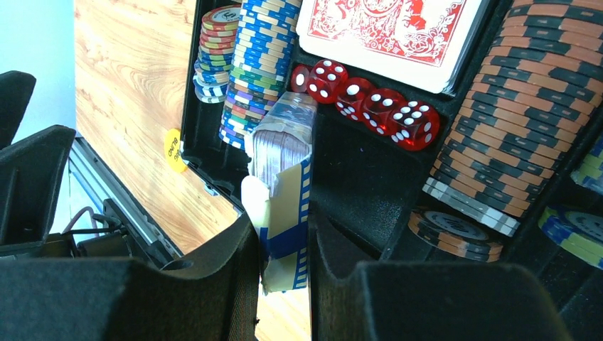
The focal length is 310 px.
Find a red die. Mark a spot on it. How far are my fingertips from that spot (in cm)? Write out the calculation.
Where the fingertips would meet: at (286, 209), depth: about 14.9 cm
Red die: at (329, 74), depth: about 17.0 cm
Forward = object depth - fingertip depth = 17.0 - 14.9 = 2.1 cm
Right of the fingertips: about 2.3 cm
Down from the fingertips: about -7.2 cm
Distance = sqrt(forward^2 + right^2 + down^2) = sqrt(2.1^2 + 2.3^2 + (-7.2)^2) = 7.8 cm
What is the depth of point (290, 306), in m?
0.260
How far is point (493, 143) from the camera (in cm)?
10.8
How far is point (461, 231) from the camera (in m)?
0.129
